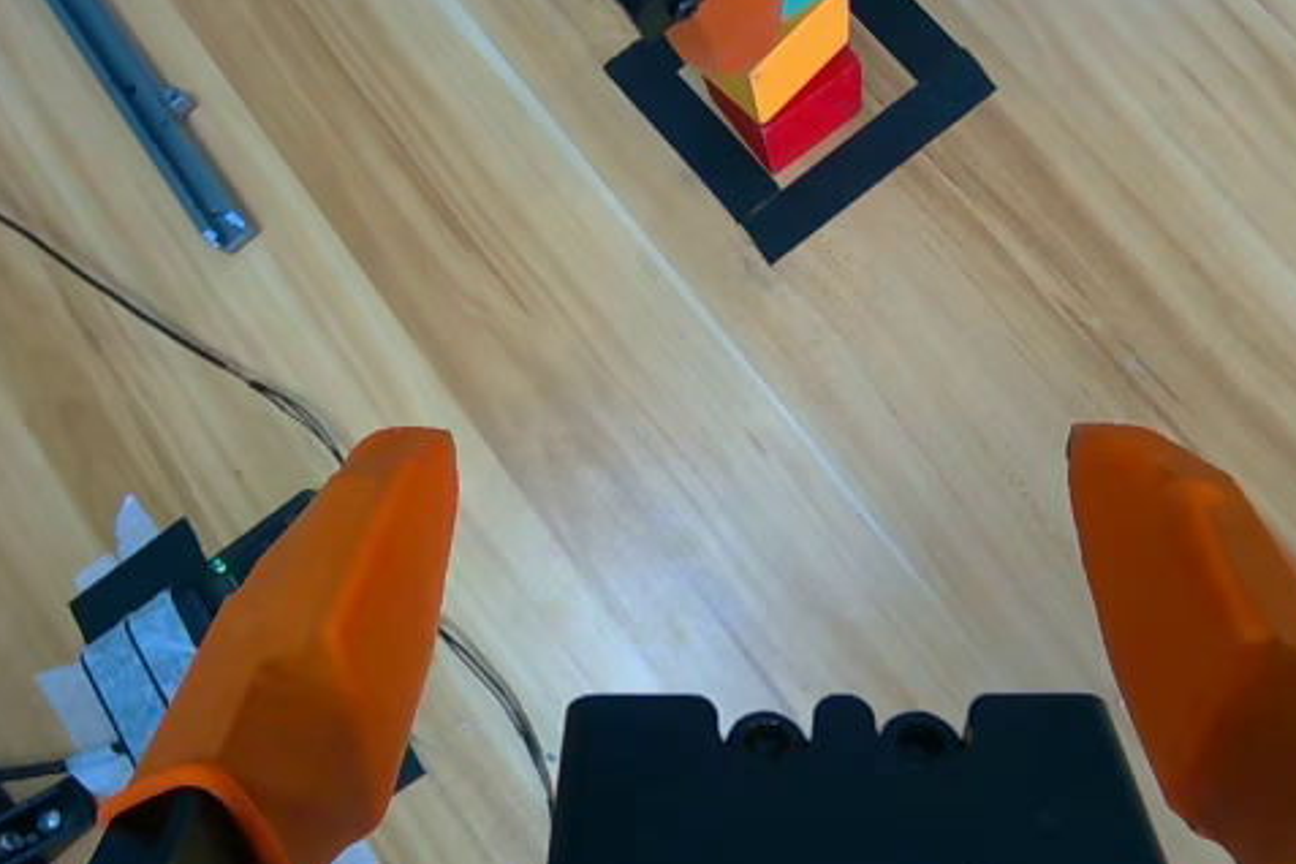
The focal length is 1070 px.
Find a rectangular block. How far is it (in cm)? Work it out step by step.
Pixel: (816, 36)
Endpoints: (732, 100), (848, 25)
Size in pixels = sqrt((848 - 732)^2 + (100 - 25)^2) = 138 px
Real size ≈ 4.2 cm
Distance from the camera = focal length * real size / size in pixels = 1070 * 4.2 / 138 = 32.6 cm
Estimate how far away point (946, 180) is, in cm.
37.5
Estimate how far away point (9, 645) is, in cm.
39.7
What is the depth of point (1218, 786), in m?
0.109
